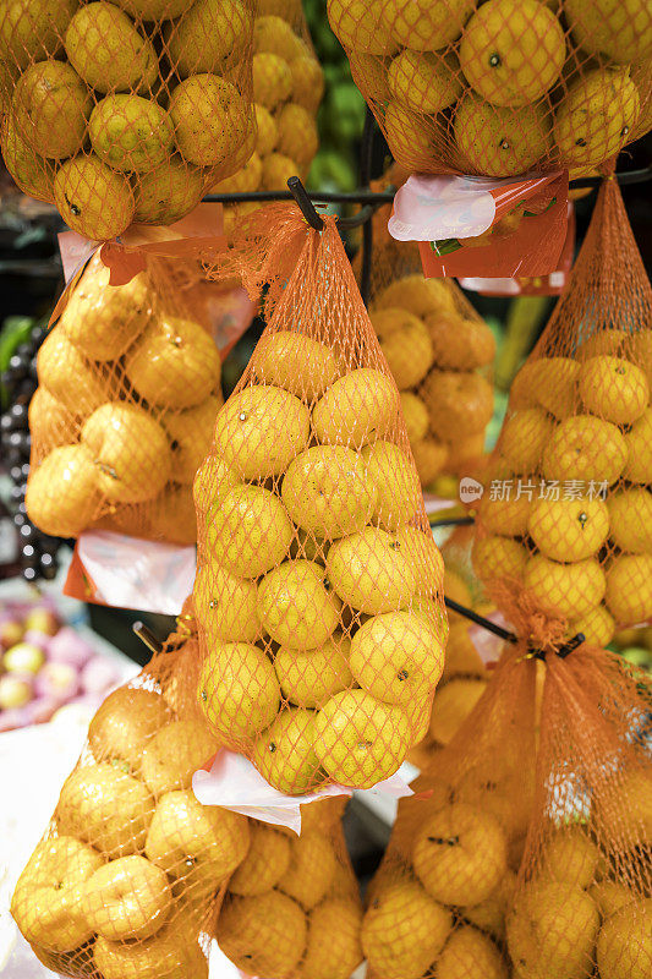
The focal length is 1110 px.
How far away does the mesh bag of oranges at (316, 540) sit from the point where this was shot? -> 655 mm
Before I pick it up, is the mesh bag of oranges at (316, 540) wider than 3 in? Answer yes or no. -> yes
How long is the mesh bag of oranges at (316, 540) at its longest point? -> 340 mm
